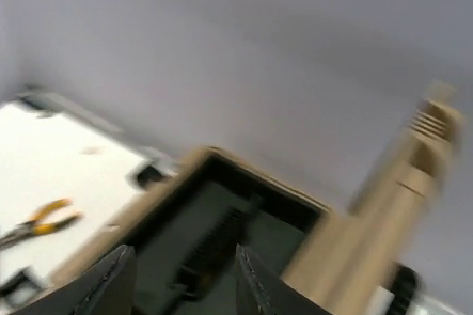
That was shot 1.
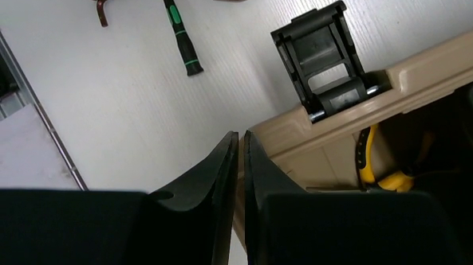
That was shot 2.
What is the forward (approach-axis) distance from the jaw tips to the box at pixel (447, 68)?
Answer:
0.043 m
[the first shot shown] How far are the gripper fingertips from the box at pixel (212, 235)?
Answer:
0.415 m
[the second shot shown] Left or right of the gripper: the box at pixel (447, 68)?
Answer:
Right
